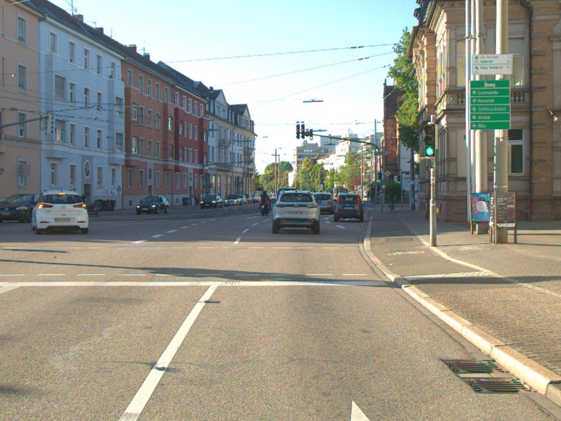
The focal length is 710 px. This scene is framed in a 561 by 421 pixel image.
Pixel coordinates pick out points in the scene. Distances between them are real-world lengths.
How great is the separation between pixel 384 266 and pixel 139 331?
8.24m

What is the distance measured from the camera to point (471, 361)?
22.1 ft

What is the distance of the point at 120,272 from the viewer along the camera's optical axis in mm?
12996

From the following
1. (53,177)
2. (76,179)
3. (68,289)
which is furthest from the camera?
(76,179)

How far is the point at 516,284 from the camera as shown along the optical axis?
10957 mm

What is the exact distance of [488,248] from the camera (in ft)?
54.7

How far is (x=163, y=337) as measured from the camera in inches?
291

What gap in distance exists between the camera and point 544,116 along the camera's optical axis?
3223 cm

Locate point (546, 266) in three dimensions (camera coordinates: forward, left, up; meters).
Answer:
(12.59, -4.72, -0.95)

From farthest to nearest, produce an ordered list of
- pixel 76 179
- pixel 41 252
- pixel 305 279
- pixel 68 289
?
pixel 76 179, pixel 41 252, pixel 305 279, pixel 68 289

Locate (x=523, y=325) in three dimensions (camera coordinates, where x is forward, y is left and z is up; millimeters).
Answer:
(7844, -2687, -1210)

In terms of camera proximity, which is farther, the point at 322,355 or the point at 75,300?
the point at 75,300

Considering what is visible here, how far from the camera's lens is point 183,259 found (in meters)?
15.6

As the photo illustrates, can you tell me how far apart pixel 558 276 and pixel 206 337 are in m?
6.68

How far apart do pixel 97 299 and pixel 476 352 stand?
5238 millimetres

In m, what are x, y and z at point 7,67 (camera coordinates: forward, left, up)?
(50.04, 19.46, 9.68)

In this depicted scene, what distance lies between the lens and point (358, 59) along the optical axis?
25.4 m

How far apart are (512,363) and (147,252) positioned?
1170cm

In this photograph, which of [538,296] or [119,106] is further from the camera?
[119,106]

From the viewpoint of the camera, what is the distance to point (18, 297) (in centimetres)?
984

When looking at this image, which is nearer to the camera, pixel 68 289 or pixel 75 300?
pixel 75 300

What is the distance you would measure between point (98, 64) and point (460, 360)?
213 feet

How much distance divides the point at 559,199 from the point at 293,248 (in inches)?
707
